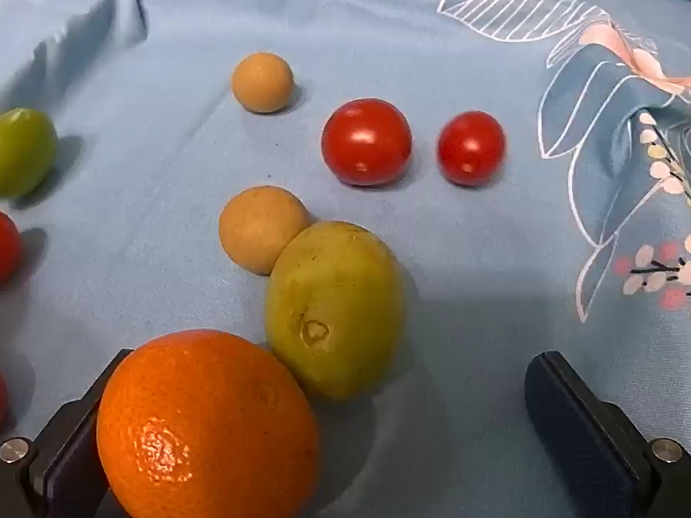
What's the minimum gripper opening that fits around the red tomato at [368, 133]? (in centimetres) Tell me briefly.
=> In reality, the red tomato at [368, 133] is 3.0 cm wide.
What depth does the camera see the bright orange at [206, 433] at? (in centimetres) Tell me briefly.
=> Looking through the camera, the bright orange at [206, 433] is about 6.7 cm away.
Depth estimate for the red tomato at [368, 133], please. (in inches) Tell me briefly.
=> In camera coordinates, the red tomato at [368, 133] has a depth of 5.6 in.
